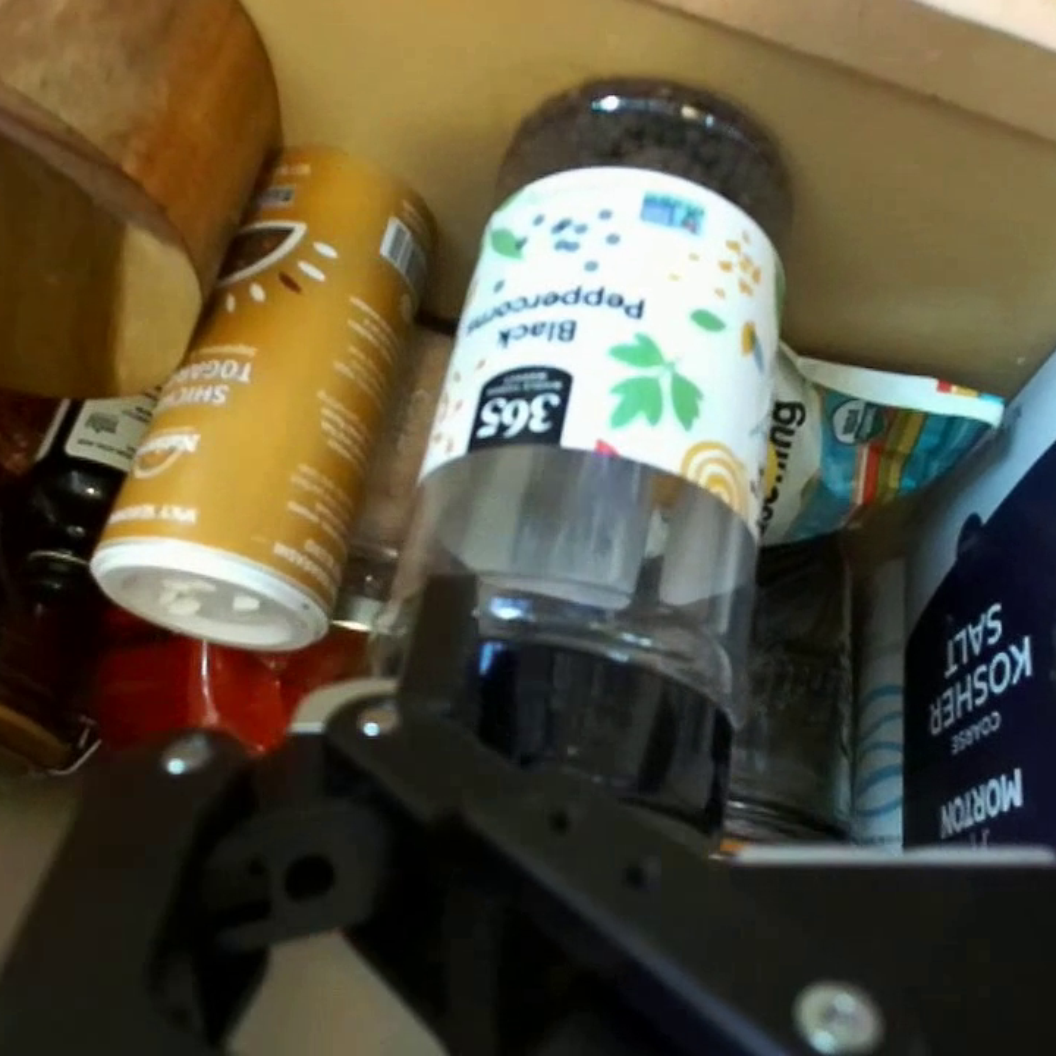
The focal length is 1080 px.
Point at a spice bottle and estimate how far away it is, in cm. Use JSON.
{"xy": [590, 486], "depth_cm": 17.7}
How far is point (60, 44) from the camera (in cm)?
18.7
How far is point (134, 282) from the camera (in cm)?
20.7
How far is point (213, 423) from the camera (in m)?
0.221
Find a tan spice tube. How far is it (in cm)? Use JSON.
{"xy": [219, 559], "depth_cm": 21.0}
